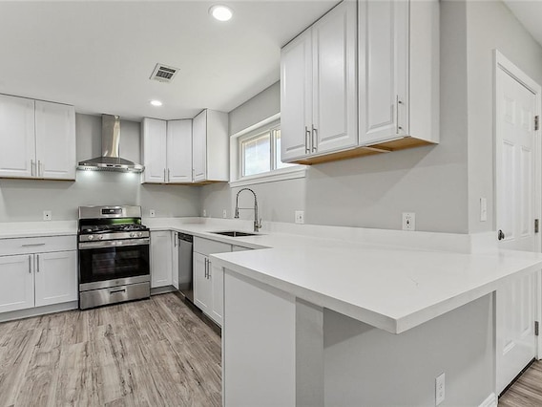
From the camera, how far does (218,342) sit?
2442mm

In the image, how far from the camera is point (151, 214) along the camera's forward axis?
4379 mm

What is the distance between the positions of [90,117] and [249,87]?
2.44 m

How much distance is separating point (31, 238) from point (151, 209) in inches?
60.9

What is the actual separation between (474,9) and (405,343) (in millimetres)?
1761

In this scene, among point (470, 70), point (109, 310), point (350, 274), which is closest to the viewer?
point (350, 274)

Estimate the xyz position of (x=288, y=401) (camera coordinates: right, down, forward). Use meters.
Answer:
(0.06, 0.71, 1.04)

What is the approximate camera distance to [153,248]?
12.4 feet

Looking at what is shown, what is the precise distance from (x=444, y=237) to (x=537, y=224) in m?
1.20

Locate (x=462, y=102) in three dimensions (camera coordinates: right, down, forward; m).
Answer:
(1.01, -0.53, 1.55)

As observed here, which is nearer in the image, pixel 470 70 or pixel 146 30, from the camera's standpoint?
pixel 470 70

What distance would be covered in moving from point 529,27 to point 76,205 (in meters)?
4.92

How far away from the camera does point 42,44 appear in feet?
7.22

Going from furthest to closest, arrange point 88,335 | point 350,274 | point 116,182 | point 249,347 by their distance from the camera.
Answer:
point 116,182 → point 88,335 → point 249,347 → point 350,274

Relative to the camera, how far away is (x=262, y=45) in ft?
7.44

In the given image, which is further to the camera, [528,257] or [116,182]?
[116,182]

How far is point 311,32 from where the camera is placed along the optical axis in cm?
198

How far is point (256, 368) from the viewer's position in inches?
48.3

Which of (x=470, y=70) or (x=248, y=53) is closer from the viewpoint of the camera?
(x=470, y=70)

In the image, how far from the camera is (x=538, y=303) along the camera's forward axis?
2191 millimetres

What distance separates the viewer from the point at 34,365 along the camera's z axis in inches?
82.7

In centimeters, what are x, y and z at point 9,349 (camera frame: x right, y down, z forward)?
(-217, 120, 235)

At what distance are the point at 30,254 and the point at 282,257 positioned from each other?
10.2 ft
